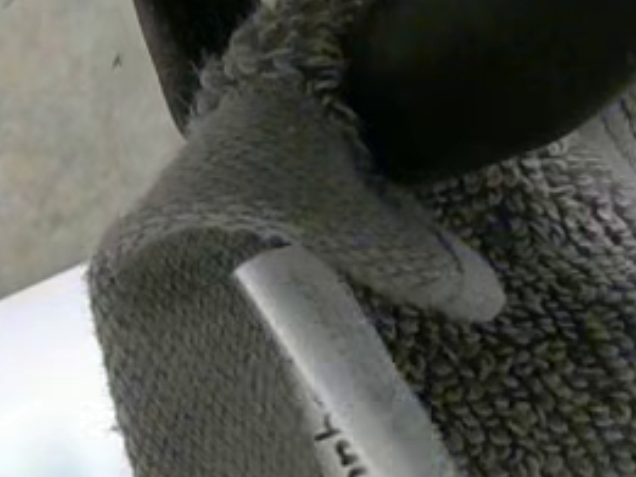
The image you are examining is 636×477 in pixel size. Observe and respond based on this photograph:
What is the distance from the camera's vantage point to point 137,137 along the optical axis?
1.781 feet

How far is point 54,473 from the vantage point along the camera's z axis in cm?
33.1

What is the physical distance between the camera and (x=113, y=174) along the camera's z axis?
1.780ft

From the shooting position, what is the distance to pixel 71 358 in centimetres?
42.0

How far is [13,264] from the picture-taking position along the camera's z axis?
1.751 ft
